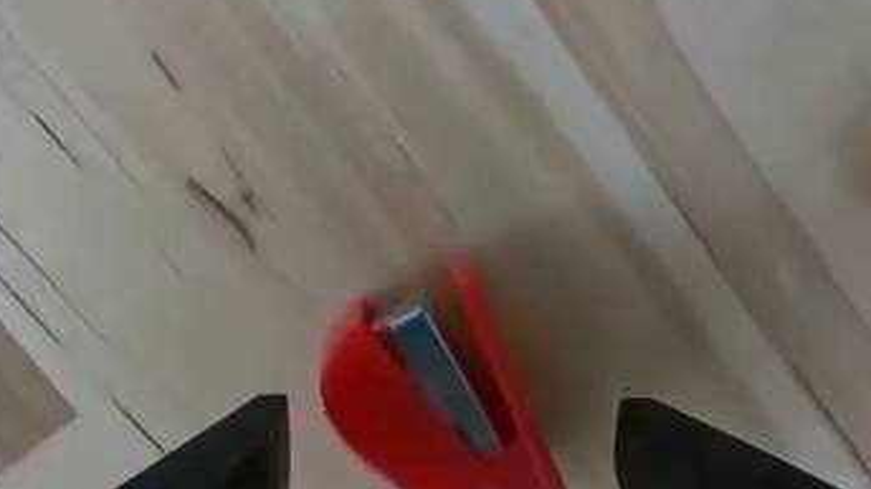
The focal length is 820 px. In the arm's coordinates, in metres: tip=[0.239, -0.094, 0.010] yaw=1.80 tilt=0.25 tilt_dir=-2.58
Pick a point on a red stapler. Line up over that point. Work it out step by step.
Red stapler: pixel (424, 401)
Where the gripper would land: (469, 448)
Offset right in the image ≈ -0.006 m
Offset up in the image ≈ 0.006 m
Image right, in the arm's axes = (cos(yaw), sin(yaw)) = (cos(1.80), sin(1.80)) = (-0.227, 0.974)
Image up, in the arm's axes = (-sin(yaw), cos(yaw)) = (-0.974, -0.227)
Move = offset right × image right + offset up × image up = -0.006 × (-0.227, 0.974) + 0.006 × (-0.974, -0.227) = (-0.004, -0.007) m
Goal = tip + move = (0.239, -0.094) + (-0.004, -0.007) = (0.235, -0.101) m
Length of the move = √((-0.004)² + (-0.007)²) = 0.008 m
Lined up before moving (within 0.02 m)? 0.008 < 0.02, so yes
